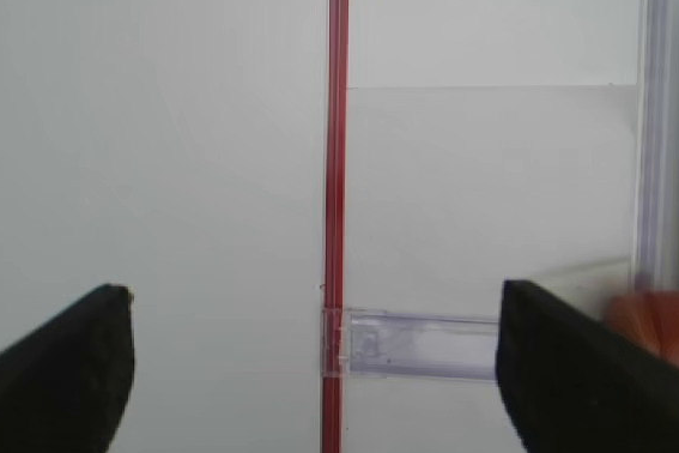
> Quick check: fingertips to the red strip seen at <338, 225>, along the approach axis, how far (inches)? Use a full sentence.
Ignoring sideways offset, the red strip seen at <338, 225> is ahead of the fingertips along the gripper's pointing direction by 7.9in.
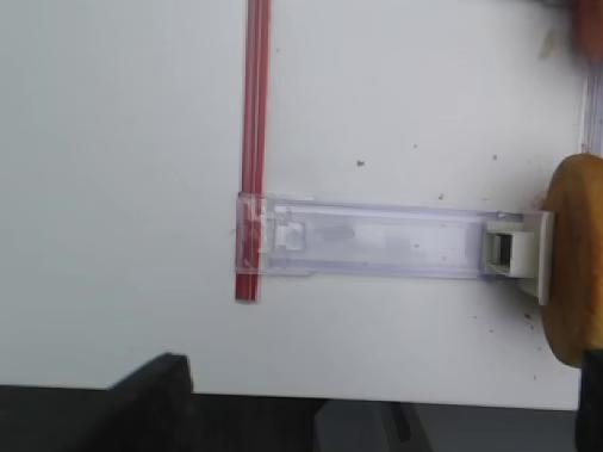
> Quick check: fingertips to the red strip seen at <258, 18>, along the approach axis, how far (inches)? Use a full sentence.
Ignoring sideways offset, the red strip seen at <258, 18> is ahead of the fingertips along the gripper's pointing direction by 7.7in.
